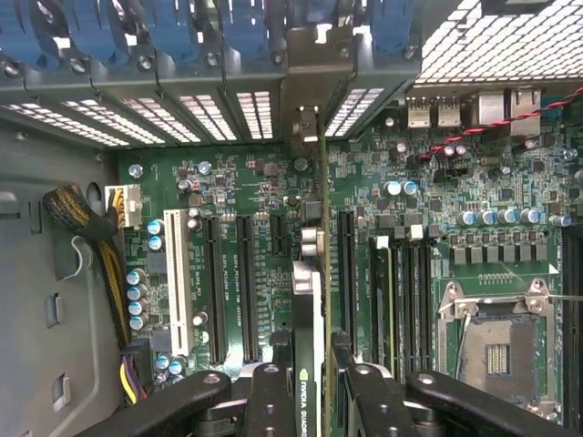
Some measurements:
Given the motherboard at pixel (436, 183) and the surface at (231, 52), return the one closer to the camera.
It looks like the surface at (231, 52) is nearer.

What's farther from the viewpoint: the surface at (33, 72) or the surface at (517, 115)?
The more distant is the surface at (517, 115).

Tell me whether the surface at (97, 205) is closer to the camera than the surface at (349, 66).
No

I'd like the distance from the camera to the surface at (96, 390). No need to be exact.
Depth: 19 centimeters.

